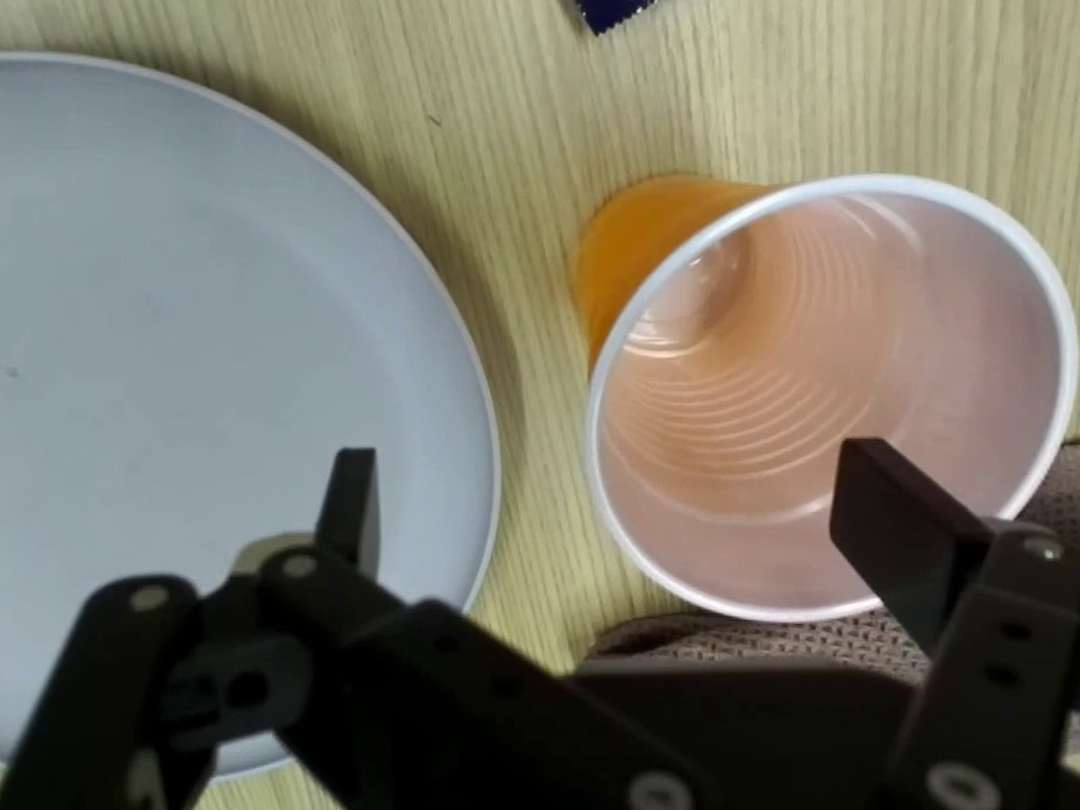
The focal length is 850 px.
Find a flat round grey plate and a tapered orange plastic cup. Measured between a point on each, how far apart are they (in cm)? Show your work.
Flat round grey plate: pixel (79, 363), depth: about 28.1 cm
Tapered orange plastic cup: pixel (789, 374), depth: about 24.6 cm
Difference across the image: about 22.0 cm
Depth difference = 28.1 - 24.6 = 3.5 cm
Straight-line distance = sqrt(difference across the image^2 + depth difference^2) = sqrt(22.0^2 + 3.5^2) = 22.3 cm
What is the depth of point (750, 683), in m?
0.096
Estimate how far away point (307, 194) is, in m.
0.256
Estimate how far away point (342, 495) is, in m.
0.137
